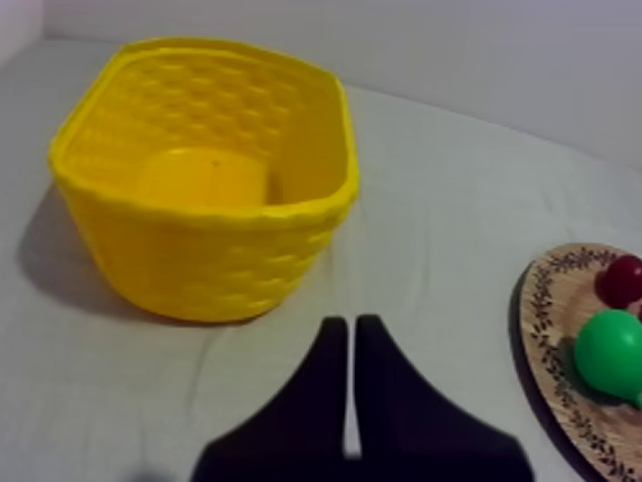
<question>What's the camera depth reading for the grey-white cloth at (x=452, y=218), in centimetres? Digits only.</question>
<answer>51.8</answer>
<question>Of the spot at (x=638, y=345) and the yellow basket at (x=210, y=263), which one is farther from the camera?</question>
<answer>spot at (x=638, y=345)</answer>
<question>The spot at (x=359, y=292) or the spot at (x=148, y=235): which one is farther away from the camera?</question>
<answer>spot at (x=359, y=292)</answer>
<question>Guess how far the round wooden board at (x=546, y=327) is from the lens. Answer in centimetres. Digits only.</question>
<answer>40.2</answer>
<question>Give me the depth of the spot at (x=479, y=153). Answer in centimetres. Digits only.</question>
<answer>64.9</answer>
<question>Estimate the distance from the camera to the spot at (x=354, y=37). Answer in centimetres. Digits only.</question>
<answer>65.9</answer>
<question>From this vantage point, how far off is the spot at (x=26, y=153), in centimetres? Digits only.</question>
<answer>45.1</answer>
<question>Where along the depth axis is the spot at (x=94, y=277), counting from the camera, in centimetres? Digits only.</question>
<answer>36.3</answer>
